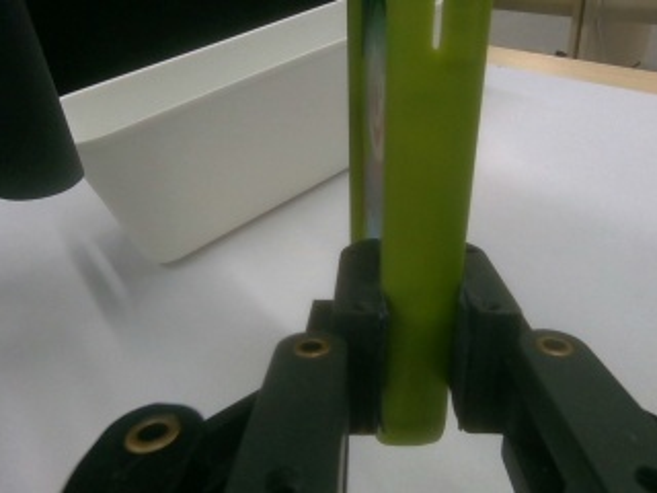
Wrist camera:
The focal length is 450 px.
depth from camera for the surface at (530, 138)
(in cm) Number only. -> 32.8
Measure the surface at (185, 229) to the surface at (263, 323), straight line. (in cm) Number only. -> 8.6
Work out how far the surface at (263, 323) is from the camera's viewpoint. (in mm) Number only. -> 240
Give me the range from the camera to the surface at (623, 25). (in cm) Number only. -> 154.6
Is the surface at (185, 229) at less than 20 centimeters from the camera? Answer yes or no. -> No.
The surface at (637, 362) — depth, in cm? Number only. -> 17.8
